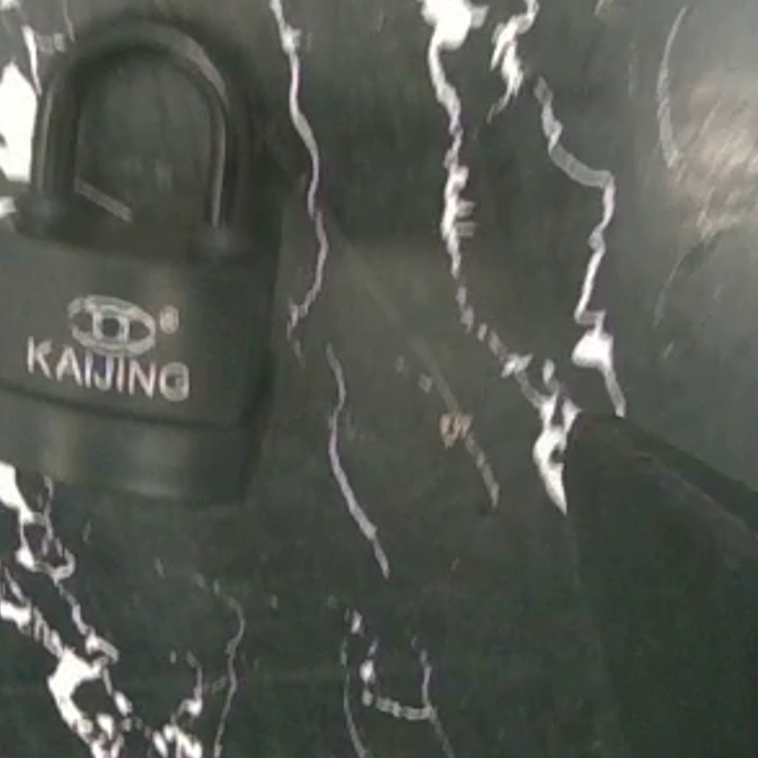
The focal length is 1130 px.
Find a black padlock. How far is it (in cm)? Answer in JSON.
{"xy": [117, 381], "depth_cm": 20.7}
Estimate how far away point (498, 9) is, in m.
0.196
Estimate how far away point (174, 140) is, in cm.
21.6
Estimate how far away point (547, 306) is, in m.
0.214
